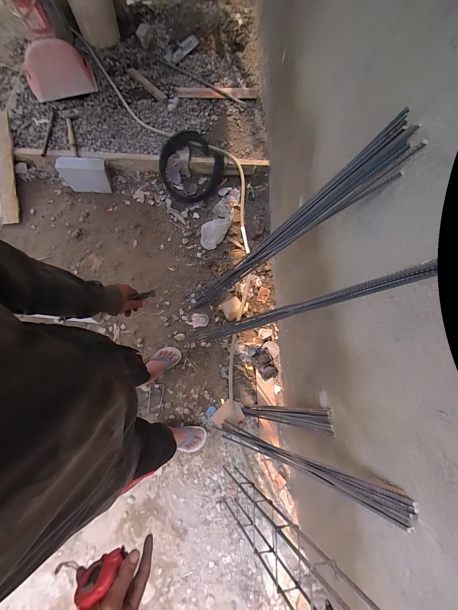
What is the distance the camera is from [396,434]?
1.742ft

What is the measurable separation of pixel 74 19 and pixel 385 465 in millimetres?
3066

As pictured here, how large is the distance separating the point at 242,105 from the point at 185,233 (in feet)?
3.83

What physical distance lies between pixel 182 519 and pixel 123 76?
2.97 m

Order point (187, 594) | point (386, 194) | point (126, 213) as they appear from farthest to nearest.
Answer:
1. point (126, 213)
2. point (187, 594)
3. point (386, 194)

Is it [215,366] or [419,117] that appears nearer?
[419,117]

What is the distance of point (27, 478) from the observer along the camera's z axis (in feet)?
0.61

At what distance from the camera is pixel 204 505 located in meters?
1.15

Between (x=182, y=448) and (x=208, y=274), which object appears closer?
(x=182, y=448)

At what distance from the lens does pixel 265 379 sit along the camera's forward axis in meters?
1.35

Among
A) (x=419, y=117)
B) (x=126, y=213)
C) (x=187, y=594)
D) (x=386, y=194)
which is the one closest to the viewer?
(x=419, y=117)

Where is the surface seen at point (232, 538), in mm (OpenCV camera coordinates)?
(16, 1047, 1100)

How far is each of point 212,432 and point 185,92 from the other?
7.946 ft

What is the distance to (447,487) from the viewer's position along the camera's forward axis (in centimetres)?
40.4

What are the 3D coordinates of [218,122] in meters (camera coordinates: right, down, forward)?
(-0.073, -1.325, 1.779)

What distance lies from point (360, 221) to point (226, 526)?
136.2 cm

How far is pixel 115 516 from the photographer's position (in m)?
1.11

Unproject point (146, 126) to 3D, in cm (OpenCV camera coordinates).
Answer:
(-58.0, -124.9, 172.0)

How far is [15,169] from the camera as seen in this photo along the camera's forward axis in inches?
62.46

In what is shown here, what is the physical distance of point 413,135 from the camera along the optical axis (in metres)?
0.47

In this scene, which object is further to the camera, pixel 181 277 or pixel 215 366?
pixel 181 277

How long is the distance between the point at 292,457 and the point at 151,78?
2.65 meters

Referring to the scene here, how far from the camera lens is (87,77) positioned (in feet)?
5.98
